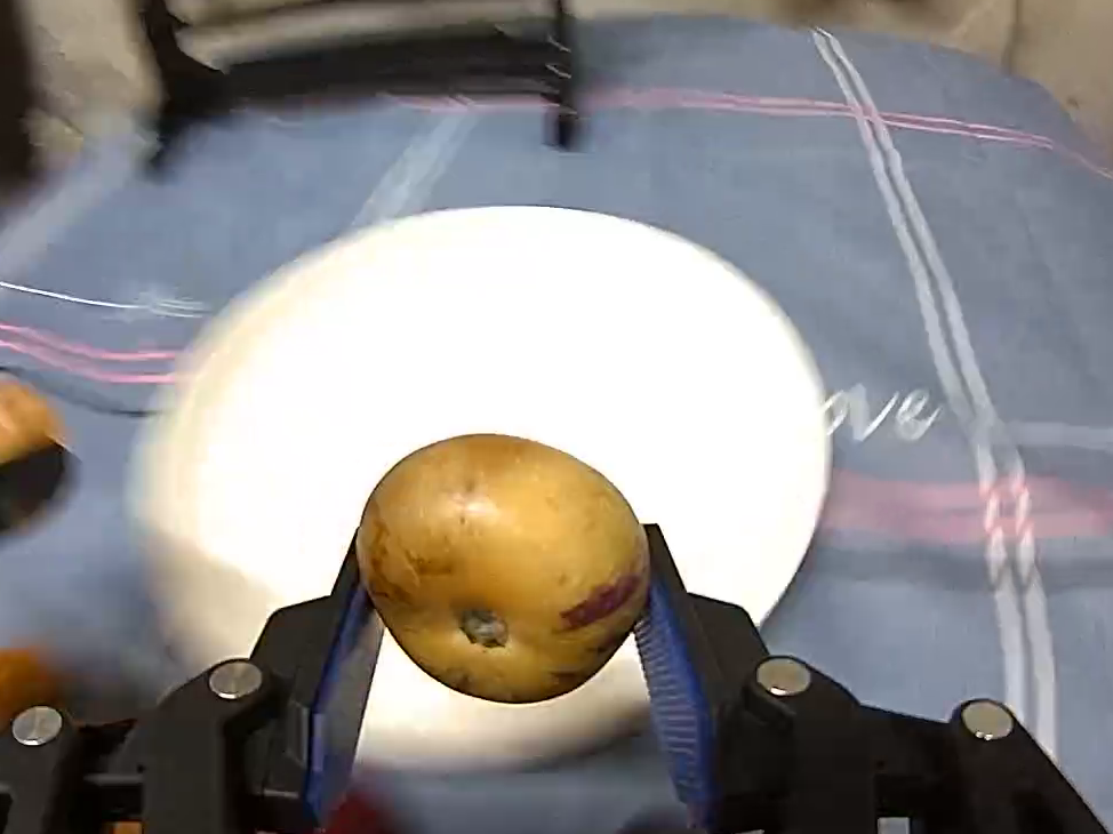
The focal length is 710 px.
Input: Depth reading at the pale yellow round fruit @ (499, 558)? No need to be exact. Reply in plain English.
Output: 9 centimeters, roughly.
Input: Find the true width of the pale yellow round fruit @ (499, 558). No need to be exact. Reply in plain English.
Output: Something like 4 centimeters.
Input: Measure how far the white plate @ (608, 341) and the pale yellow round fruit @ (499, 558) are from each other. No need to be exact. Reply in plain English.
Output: Just about 22 centimeters.
